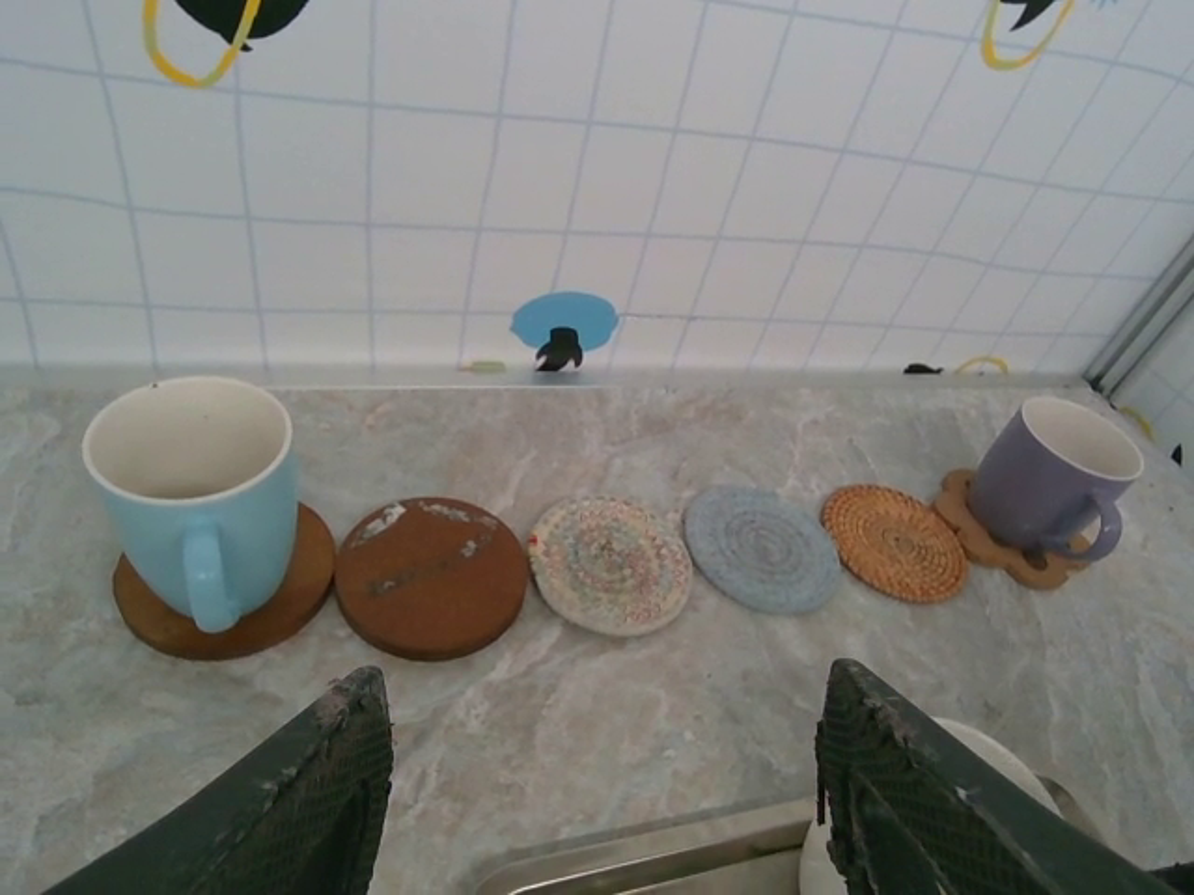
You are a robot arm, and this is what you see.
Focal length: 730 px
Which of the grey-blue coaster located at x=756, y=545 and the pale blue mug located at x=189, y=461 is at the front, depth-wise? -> Going with the pale blue mug.
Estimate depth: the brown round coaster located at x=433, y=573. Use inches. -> I'd say 16.5 inches.
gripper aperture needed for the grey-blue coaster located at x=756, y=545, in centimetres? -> I'd say 10.8 centimetres.
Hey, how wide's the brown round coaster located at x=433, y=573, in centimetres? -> That'd be about 10.6 centimetres.
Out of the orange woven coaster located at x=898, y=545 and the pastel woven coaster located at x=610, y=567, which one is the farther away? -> The orange woven coaster is the more distant one.
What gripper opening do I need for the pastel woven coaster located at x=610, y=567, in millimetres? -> Somewhere near 102 millimetres.
